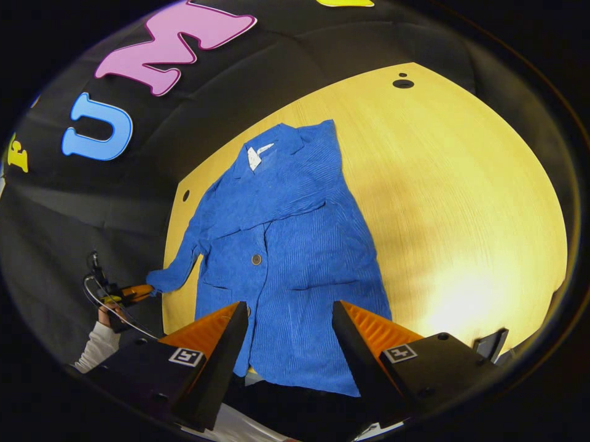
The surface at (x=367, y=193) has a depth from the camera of 296mm.
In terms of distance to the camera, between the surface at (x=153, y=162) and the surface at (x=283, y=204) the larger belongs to the surface at (x=153, y=162).
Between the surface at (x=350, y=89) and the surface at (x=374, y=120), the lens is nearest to the surface at (x=374, y=120).
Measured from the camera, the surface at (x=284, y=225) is 364mm away.
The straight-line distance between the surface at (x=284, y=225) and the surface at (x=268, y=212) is 51mm.
